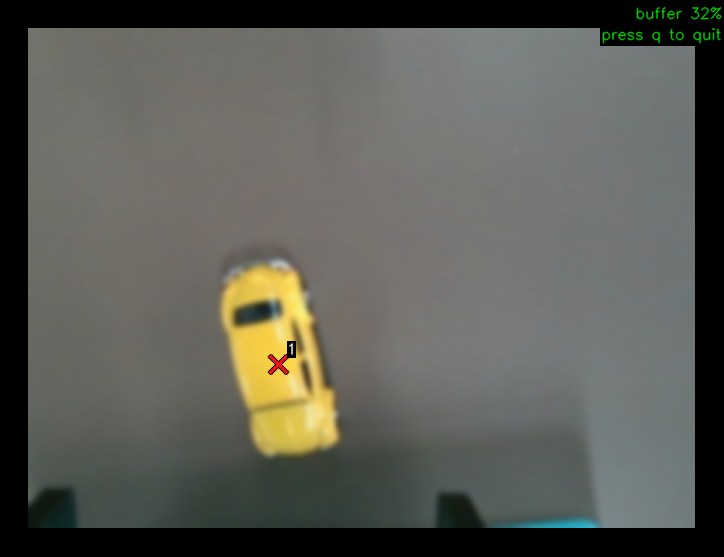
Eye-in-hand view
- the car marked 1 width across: 4.8 cm
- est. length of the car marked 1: 10.6 cm
